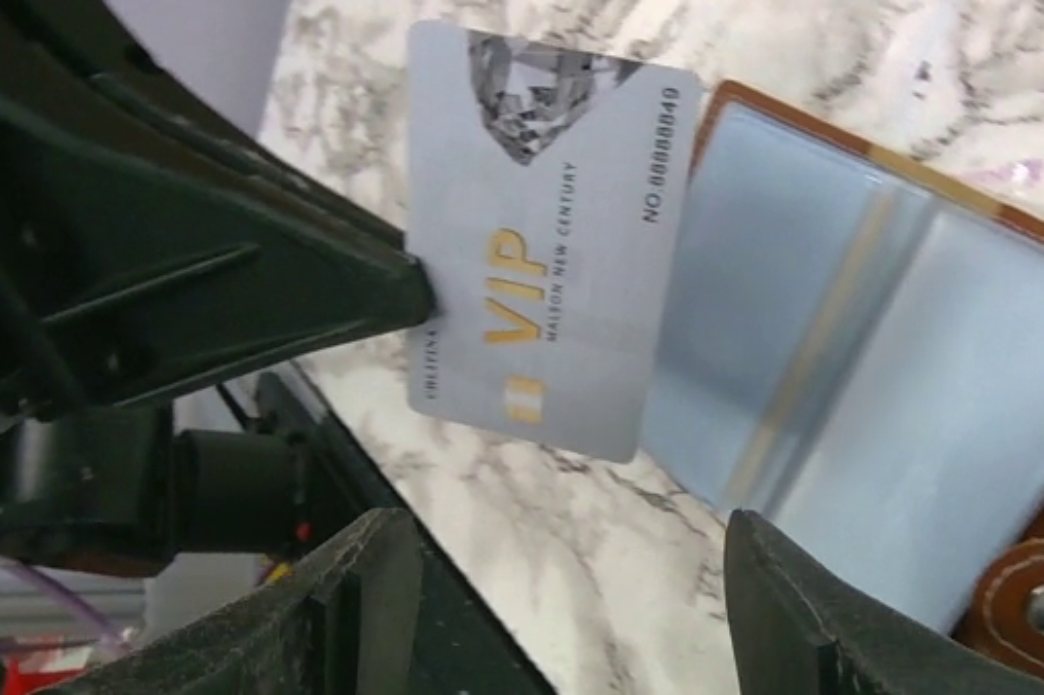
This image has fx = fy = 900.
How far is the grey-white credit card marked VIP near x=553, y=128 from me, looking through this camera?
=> The camera is 0.160 metres from the grey-white credit card marked VIP near x=553, y=128.
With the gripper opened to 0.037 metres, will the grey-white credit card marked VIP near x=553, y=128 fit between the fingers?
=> Nope.
